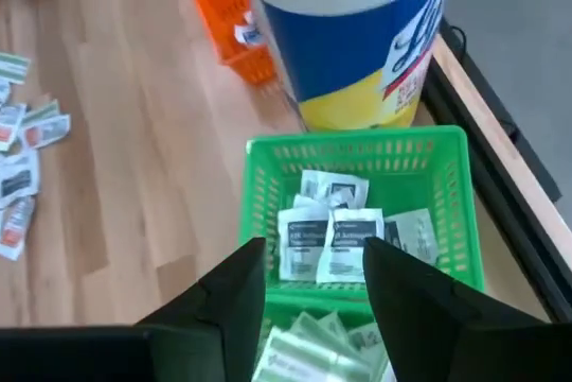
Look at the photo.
Input: You're trying to reach the thin packet at pixel (9, 247). Move left or right?
Output: Left
Input: Is the white antiseptic packet at pixel (303, 222) at a distance of less than 20 centimetres from the tips of the gripper fingers? Write 1 for yes and 0 for no.
Output: 1
Input: How far up or down in the gripper frame must the TCP shift to be aligned with the thin packet at pixel (9, 247)?
Output: Down by 11.9 centimetres
Input: how far do I still have to push forward to be even with the thin packet at pixel (9, 247)
Output: 20.3 centimetres
